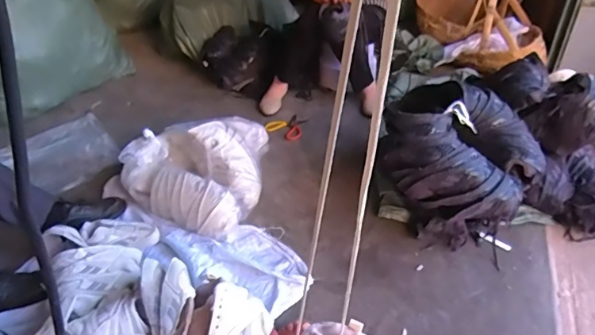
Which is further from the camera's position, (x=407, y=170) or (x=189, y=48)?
(x=189, y=48)

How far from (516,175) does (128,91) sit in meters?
1.496

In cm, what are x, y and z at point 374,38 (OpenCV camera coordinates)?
(30.8, -51.3, 178.5)

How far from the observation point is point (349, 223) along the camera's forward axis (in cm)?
138.4

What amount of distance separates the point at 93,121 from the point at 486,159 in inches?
53.34

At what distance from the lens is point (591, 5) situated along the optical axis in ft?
5.826

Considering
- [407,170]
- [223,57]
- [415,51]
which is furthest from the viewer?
[415,51]

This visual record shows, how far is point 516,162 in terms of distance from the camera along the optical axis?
1159 millimetres

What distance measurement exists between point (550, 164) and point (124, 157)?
125.5 cm

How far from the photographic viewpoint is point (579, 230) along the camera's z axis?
4.216ft

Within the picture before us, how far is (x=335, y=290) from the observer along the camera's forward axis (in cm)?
115.6

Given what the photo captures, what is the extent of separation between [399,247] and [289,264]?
31.6 centimetres

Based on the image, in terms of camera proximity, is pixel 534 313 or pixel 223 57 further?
pixel 223 57

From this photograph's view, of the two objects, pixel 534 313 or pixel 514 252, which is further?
pixel 514 252

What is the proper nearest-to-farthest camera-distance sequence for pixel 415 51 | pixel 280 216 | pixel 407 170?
pixel 407 170 < pixel 280 216 < pixel 415 51

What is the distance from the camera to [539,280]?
1177 mm

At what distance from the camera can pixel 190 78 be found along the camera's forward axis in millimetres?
2048

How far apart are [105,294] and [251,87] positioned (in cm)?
109.1

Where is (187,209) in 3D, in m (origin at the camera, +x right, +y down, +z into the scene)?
(-0.309, 0.119, 1.260)

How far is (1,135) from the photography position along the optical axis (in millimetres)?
1566

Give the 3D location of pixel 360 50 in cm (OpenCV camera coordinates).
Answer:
(23.7, -44.0, 168.6)

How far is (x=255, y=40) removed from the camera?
6.117 ft

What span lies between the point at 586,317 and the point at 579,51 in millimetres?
1282
